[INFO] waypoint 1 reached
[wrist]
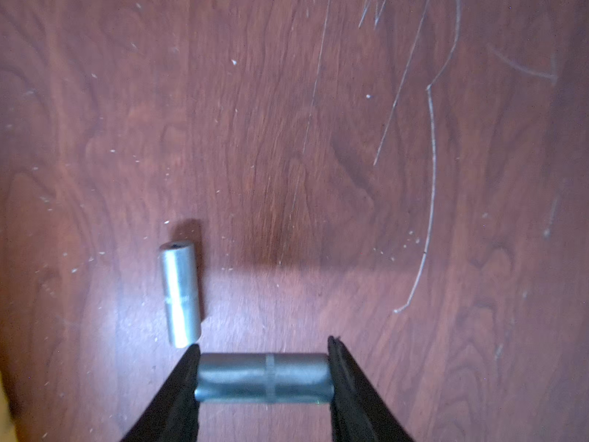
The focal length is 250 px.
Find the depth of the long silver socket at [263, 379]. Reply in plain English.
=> Roughly 69 mm.
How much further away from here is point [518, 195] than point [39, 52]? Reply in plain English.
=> 45 mm farther.
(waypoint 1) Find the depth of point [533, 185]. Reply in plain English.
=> The depth is 148 mm.
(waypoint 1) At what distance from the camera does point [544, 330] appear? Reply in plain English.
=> 165 mm.
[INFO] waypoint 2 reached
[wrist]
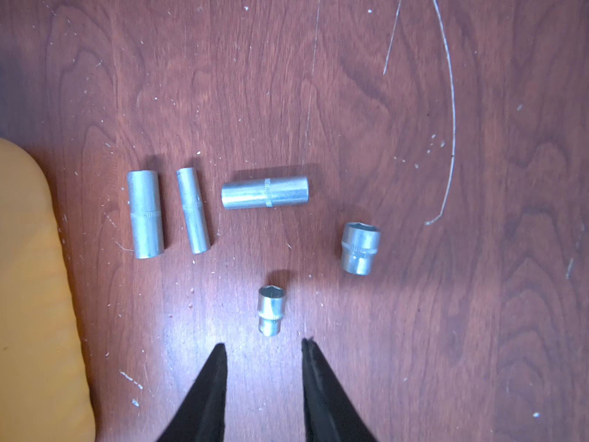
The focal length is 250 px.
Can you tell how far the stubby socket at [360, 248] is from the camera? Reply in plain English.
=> 128 mm, roughly.
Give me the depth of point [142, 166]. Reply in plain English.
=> Close to 146 mm.
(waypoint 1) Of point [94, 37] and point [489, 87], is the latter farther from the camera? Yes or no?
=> Yes
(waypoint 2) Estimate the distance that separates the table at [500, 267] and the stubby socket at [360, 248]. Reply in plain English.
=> I get 77 mm.
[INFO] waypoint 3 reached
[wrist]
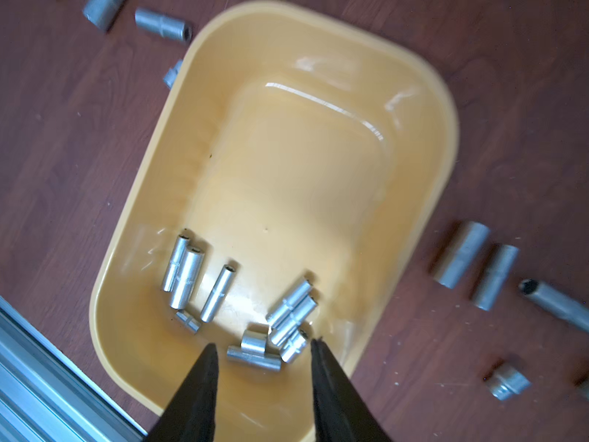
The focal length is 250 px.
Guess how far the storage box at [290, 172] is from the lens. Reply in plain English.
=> I'd say 202 mm.
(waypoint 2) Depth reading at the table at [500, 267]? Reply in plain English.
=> I'd say 142 mm.
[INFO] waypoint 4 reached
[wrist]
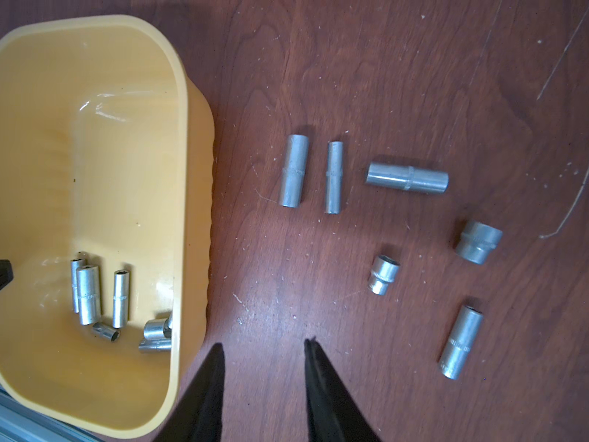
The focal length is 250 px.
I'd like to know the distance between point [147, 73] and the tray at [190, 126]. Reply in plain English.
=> 91 mm or so.
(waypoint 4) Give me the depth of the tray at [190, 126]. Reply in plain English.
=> Estimated at 134 mm.
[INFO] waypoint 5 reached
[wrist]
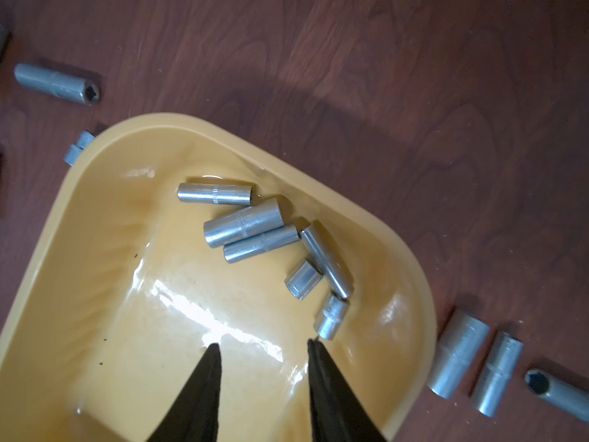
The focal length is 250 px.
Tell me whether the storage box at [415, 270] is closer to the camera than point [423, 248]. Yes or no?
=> Yes
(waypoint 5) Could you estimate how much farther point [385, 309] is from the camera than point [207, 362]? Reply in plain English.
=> My estimate is 53 mm.
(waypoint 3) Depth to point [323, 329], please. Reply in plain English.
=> 199 mm from the camera.
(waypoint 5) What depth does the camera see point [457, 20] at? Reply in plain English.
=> Somewhere near 154 mm.
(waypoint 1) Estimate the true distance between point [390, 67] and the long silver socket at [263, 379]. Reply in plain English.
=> Around 137 mm.
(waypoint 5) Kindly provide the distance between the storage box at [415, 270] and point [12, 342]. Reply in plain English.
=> I'd say 180 mm.
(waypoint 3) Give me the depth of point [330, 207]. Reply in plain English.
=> About 202 mm from the camera.
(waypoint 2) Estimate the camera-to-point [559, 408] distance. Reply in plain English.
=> It's roughly 147 mm from the lens.
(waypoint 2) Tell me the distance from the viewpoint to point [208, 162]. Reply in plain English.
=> It's about 144 mm away.
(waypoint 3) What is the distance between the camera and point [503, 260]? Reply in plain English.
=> 195 mm or so.
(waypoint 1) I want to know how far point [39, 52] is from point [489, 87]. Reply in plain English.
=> About 219 mm apart.
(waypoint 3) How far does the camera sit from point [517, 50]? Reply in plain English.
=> Its depth is about 200 mm.
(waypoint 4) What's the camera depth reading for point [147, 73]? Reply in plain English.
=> Roughly 179 mm.
